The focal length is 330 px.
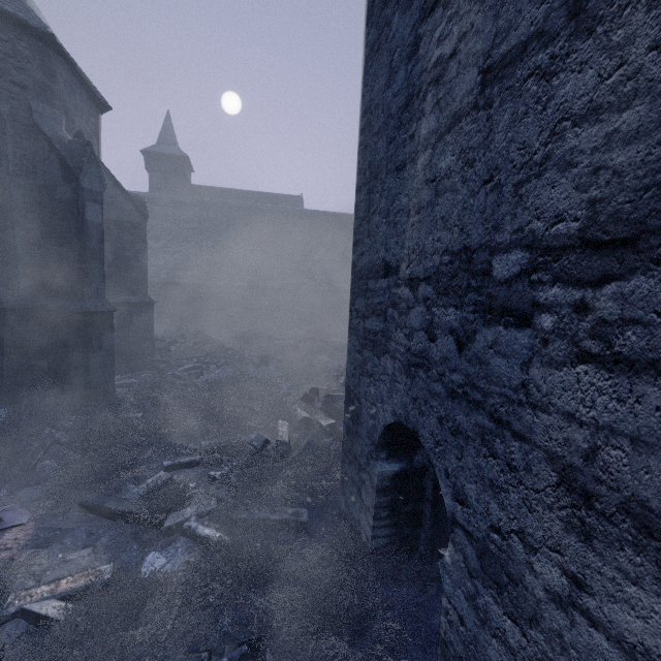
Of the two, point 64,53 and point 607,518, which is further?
point 64,53

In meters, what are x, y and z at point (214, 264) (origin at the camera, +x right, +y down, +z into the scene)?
(-7.14, -4.03, 20.30)

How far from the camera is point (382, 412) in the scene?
9.86 ft

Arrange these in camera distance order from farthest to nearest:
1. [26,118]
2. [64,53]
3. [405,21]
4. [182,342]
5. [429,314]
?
[182,342], [64,53], [26,118], [405,21], [429,314]

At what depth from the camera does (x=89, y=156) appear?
640 centimetres

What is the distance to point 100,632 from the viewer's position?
2582 mm

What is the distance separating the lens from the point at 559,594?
1.30 metres

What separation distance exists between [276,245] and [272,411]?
17.3 meters

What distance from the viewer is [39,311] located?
21.8ft

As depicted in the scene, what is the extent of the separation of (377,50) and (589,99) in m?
2.84

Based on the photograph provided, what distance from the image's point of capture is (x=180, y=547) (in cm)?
366

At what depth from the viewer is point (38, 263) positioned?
21.7 ft

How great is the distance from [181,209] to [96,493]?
23.2 metres

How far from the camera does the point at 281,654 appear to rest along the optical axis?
2.65 m

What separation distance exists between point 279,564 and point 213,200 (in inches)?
1017

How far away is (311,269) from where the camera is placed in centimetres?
2189

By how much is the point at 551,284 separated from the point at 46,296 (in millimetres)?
8561

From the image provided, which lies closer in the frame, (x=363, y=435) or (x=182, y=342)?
(x=363, y=435)

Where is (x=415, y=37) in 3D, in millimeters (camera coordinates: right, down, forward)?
(647, -2222, 2508)

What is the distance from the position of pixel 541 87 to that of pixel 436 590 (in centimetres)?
415

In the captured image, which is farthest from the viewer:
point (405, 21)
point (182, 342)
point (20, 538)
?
point (182, 342)

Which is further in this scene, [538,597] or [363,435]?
[363,435]

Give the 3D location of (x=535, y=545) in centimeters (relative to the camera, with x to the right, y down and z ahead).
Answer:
(88, 92, 141)
